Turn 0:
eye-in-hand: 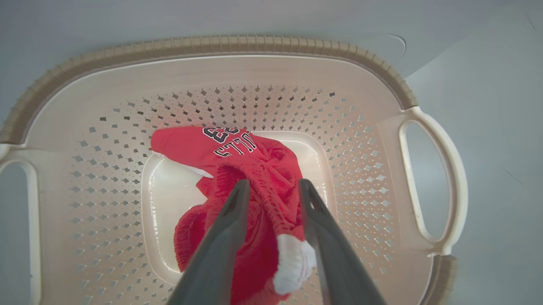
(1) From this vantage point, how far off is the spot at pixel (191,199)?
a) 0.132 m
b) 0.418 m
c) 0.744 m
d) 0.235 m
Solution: d
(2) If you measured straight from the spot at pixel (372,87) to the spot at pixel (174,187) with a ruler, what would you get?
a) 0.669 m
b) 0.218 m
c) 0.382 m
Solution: b
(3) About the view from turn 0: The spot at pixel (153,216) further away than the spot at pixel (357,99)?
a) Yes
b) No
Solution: a
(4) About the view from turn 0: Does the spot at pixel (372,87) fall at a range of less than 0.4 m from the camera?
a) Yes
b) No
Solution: a
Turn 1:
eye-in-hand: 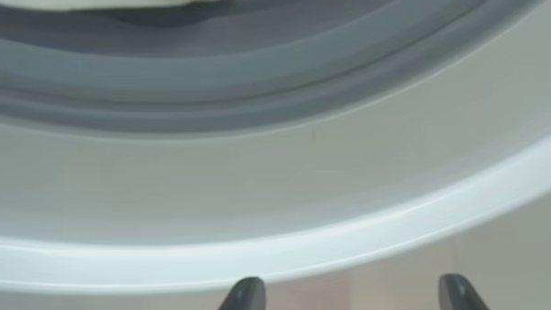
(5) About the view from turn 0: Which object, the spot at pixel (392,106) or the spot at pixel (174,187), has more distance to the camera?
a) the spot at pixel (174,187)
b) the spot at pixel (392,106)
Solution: a
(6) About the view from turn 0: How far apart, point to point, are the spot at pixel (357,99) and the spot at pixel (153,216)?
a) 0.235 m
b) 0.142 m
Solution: a
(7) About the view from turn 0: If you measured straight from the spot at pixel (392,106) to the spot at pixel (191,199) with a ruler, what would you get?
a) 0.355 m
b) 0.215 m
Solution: b
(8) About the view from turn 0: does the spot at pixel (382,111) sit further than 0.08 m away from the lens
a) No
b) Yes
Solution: b
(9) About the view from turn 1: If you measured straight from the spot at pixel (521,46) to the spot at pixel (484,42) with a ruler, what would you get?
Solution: 0.014 m.
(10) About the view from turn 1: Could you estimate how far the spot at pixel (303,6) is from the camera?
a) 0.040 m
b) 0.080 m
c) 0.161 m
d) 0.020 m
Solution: c
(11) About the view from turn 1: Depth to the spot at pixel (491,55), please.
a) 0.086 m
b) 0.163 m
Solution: b
